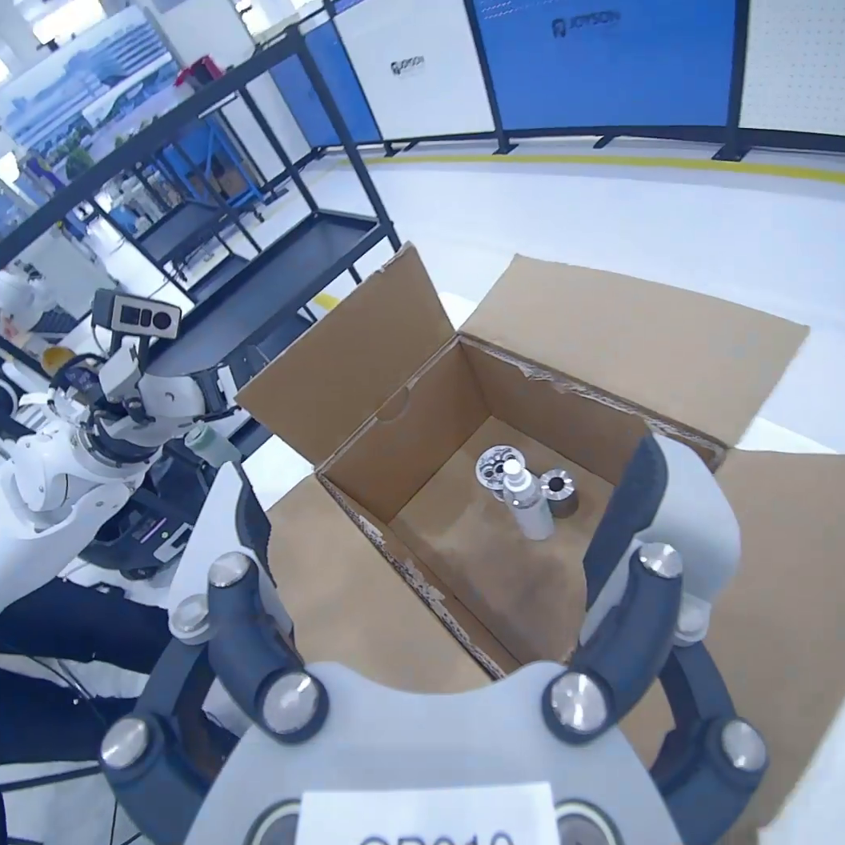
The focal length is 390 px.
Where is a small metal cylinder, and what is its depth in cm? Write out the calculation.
Pixel: (558, 488)
Endpoints: (550, 470), (570, 515)
Size in pixels = √((570 − 550)² + (515 − 470)²) = 49 px
True size ≈ 5.7 cm
Distance = focal length × true size ÷ size in pixels = 390 × 5.7 ÷ 49 = 45.4 cm
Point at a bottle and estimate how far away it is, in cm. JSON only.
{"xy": [523, 497], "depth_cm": 37.3}
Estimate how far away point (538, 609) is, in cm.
40.5
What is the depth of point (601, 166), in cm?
213.3
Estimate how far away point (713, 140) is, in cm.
177.3
